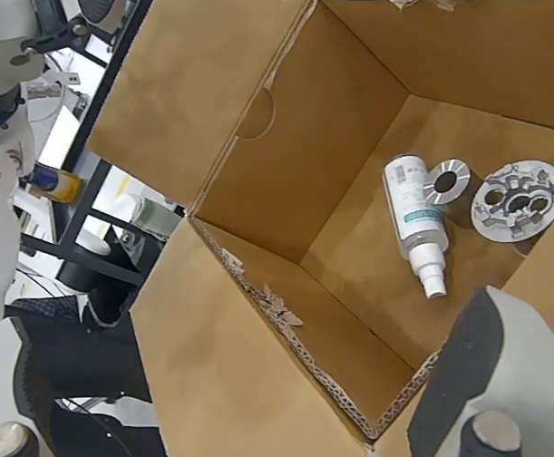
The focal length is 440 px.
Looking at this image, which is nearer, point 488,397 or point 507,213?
point 488,397

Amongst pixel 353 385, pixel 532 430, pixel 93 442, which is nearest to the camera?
pixel 532 430

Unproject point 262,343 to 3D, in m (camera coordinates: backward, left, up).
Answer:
(-0.275, 0.009, -0.075)

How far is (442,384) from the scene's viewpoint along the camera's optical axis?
0.291 ft

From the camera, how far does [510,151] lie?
0.37 m

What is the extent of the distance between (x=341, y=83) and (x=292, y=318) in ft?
0.88

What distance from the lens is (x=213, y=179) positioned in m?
0.43

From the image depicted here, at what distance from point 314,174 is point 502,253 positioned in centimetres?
21.1

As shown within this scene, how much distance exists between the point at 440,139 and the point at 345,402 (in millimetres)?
298

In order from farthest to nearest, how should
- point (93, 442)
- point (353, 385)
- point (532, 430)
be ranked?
point (93, 442) → point (353, 385) → point (532, 430)

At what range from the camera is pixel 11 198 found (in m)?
0.39

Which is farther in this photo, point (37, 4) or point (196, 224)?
point (196, 224)

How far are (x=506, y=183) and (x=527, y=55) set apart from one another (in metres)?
0.08

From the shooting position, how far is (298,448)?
0.730 feet

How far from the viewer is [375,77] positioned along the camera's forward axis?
475 mm

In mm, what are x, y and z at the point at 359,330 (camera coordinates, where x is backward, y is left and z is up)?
(-380, -73, -93)

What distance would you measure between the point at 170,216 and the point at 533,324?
1213 millimetres

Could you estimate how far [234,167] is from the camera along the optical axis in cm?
44.2

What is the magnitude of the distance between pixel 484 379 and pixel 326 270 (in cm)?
40.3

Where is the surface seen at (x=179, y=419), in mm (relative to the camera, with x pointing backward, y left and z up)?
(-305, 70, -140)

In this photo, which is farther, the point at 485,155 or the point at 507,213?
the point at 485,155

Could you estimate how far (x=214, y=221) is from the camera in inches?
17.72

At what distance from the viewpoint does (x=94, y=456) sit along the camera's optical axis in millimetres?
917
